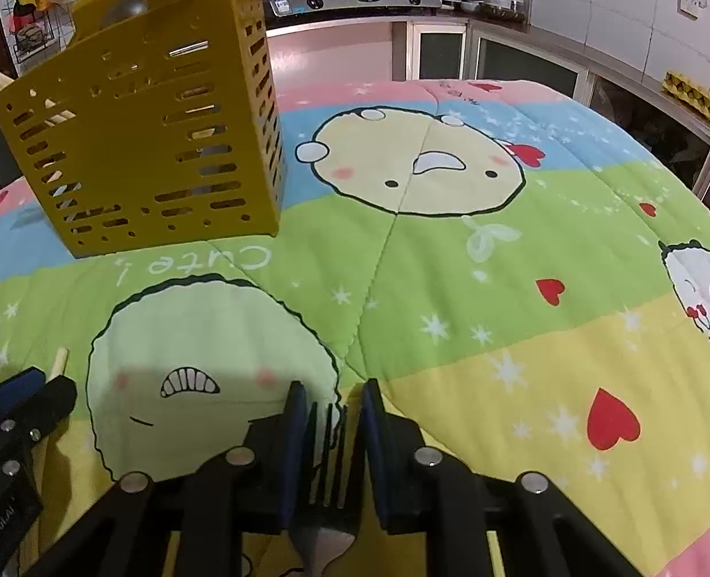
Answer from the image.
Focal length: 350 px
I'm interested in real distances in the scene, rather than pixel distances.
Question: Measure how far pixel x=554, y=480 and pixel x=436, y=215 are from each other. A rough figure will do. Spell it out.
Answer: Five inches

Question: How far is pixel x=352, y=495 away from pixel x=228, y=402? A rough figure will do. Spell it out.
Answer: Two inches

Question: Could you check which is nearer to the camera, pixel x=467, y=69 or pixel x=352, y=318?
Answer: Pixel x=352, y=318

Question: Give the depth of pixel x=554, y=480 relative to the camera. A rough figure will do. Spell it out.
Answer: Four inches

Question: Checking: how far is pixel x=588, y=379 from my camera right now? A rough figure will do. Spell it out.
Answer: Five inches

